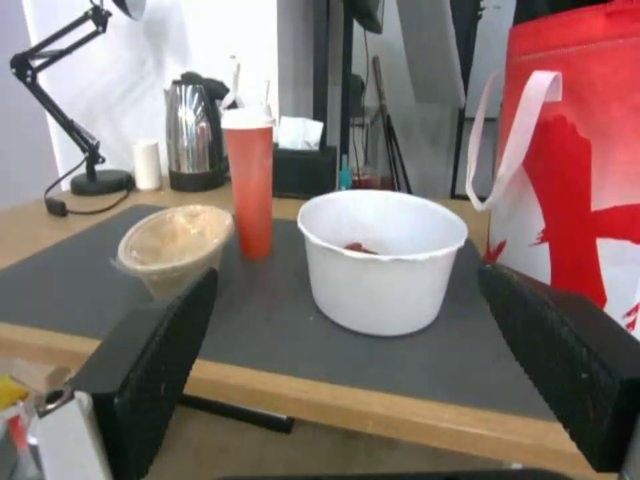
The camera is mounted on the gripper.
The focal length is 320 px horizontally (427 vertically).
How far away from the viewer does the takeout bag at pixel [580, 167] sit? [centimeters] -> 32.0 cm
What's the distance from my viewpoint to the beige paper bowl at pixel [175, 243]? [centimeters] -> 53.0 cm
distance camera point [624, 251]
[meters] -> 0.306 m
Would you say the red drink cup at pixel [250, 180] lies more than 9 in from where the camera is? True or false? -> true
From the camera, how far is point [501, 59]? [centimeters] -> 250.8 cm
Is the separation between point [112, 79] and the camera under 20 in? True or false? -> false
